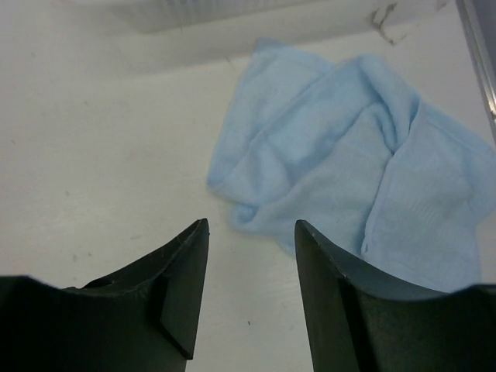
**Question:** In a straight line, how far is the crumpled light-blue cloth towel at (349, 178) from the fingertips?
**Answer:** Right now, the crumpled light-blue cloth towel at (349, 178) is 0.147 meters from the gripper tips.

